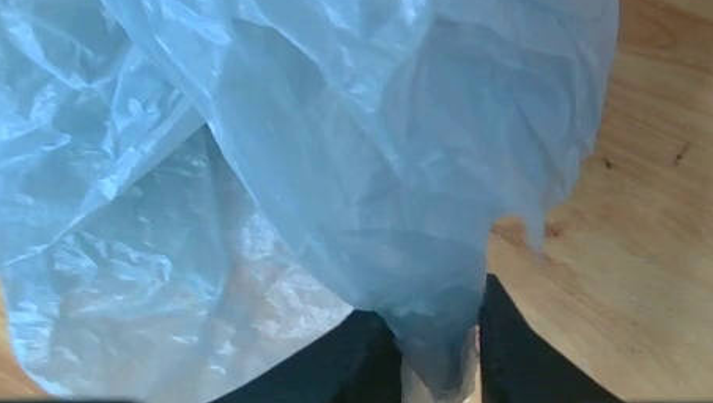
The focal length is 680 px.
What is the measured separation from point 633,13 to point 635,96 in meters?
0.021

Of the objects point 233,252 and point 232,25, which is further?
point 233,252

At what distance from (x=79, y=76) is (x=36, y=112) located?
1.6cm

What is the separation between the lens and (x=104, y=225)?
20.1 centimetres

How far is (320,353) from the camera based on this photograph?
10.1 cm

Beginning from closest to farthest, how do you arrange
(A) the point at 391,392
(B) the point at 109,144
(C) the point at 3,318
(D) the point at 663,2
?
(A) the point at 391,392 < (D) the point at 663,2 < (B) the point at 109,144 < (C) the point at 3,318

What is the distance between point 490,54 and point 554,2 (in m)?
0.018

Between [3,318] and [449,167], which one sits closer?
[449,167]

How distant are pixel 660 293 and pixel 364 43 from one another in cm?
10.8

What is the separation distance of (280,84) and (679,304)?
117mm

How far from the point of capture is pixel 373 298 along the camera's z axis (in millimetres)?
119

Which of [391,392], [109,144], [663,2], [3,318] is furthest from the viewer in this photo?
[3,318]

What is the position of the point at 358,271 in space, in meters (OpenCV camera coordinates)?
(0.001, 0.012, 0.118)

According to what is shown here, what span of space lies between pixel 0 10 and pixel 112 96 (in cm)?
3.5

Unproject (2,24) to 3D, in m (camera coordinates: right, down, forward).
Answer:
(-0.089, -0.045, 0.189)

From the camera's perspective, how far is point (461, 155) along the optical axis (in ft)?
0.383

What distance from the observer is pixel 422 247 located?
4.65 inches

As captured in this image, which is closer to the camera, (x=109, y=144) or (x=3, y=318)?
(x=109, y=144)

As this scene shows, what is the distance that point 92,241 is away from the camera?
0.203 metres

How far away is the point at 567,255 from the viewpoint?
179 millimetres

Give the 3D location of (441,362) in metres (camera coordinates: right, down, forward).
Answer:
(0.016, 0.029, 0.123)

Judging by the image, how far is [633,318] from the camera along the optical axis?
0.173 m

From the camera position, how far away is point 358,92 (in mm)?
114
